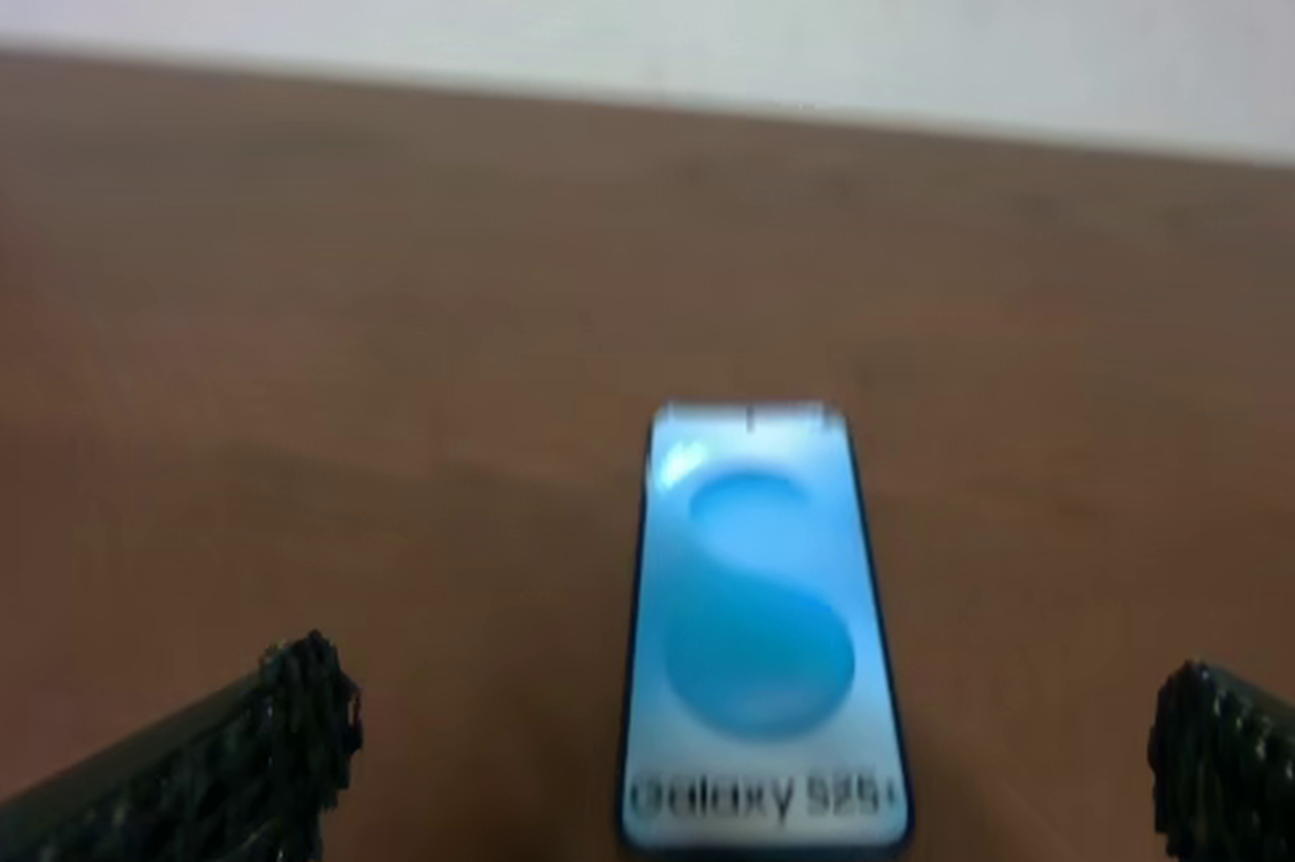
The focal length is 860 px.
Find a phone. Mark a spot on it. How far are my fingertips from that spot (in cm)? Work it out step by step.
Where the fingertips would meet: at (744, 709), depth ≈ 9.5 cm
Phone: at (760, 760), depth ≈ 22.0 cm
Forward = object depth − fingertip depth = 22.0 − 9.5 = 12.5 cm
Right of the fingertips ≈ 0.3 cm
Down from the fingertips ≈ 5.8 cm
Total distance = √(forward² + right² + down²) = √(12.5² + 0.3² + 5.8²) = 13.8 cm
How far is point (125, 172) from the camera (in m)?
0.437
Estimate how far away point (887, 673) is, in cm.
24.5
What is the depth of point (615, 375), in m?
0.347
